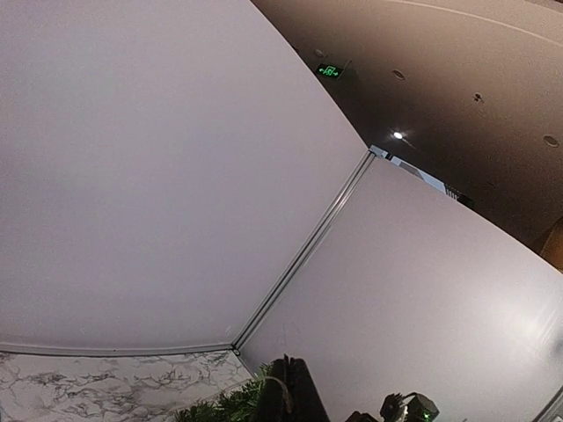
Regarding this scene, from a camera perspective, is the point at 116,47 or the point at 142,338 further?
the point at 142,338

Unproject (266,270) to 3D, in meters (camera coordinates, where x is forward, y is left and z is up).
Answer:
(1.033, 0.074, -0.188)

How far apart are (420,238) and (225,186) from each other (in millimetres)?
640

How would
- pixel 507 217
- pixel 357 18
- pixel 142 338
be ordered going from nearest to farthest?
pixel 142 338
pixel 357 18
pixel 507 217

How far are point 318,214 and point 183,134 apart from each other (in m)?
0.617

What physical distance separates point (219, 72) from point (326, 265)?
29.90 inches

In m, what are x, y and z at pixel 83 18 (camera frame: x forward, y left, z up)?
(0.323, 0.326, 0.316)

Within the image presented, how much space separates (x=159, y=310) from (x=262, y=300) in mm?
446

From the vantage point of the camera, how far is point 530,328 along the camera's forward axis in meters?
0.636

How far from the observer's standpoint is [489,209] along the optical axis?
3017 millimetres

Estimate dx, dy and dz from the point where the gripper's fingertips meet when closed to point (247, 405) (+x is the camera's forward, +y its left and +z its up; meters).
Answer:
(0.280, 0.059, -0.224)

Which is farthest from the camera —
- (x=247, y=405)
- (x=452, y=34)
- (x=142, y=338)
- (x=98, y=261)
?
(x=452, y=34)

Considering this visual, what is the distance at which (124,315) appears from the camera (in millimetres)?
694

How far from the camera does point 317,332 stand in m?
1.015

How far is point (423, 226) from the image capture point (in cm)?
91.5

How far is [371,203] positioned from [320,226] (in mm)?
208

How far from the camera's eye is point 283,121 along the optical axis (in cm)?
73.6

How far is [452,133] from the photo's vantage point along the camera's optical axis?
2.361m

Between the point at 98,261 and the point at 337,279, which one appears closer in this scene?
the point at 98,261

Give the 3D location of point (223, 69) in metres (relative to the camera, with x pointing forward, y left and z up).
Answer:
(0.549, 0.130, 0.303)

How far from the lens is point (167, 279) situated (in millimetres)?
741

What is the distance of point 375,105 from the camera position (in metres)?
2.907

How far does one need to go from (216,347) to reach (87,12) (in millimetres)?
1102

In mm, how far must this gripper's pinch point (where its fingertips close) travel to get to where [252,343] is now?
1156

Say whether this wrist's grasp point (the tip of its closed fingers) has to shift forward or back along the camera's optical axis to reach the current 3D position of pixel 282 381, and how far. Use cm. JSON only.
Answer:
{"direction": "back", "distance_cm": 1.7}

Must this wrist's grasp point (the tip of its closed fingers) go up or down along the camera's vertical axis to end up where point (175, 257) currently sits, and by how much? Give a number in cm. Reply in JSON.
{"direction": "down", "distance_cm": 5.1}

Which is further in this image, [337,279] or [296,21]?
[296,21]
